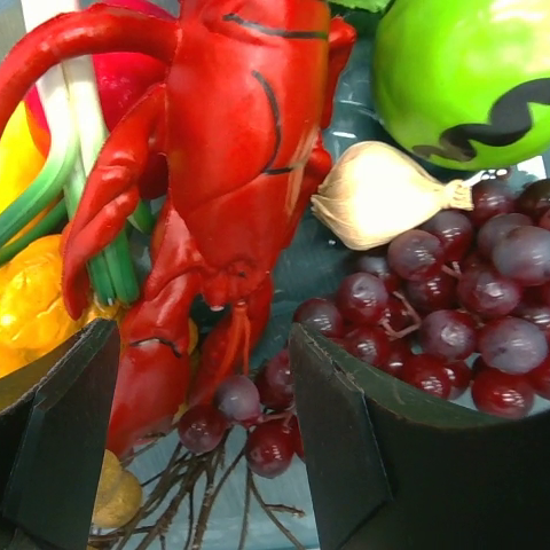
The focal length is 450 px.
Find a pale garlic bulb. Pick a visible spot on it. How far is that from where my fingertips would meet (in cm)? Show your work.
Where the fingertips would meet: pixel (202, 332), depth ≈ 14.9 cm
Pale garlic bulb: pixel (378, 195), depth ≈ 17.4 cm
Ahead = object depth - fingertip depth = 17.4 - 14.9 = 2.5 cm
Right of the fingertips ≈ 6.8 cm
Down from the fingertips ≈ -5.0 cm
Straight-line distance = √(ahead² + right² + down²) = √(2.5² + 6.8² + (-5.0)²) = 8.8 cm
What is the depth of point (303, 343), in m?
0.130
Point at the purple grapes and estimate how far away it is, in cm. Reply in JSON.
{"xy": [464, 298], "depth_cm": 16.6}
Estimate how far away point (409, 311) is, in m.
0.184
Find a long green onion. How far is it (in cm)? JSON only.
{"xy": [76, 150], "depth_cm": 11.9}
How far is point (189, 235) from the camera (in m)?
0.146
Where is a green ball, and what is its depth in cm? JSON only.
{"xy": [470, 69], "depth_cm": 13.8}
